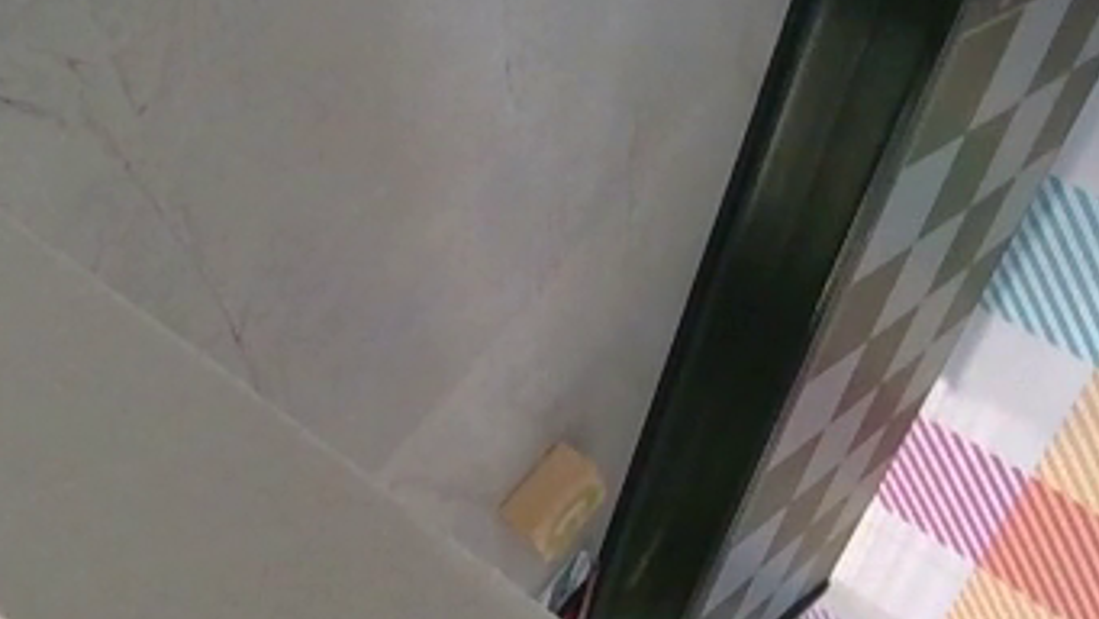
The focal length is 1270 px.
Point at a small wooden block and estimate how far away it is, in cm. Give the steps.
Position in the image: (559, 498)
Opposite edges: (524, 538), (592, 464)
Apparent span = sqrt((592 - 524)^2 + (538 - 464)^2) = 100 px
True span ≈ 3.1 cm
Depth = focal length * true span / apparent span = 1270 * 3.1 / 100 = 39.4 cm
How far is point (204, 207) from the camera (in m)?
0.223
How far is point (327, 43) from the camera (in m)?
0.221
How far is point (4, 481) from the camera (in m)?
0.110
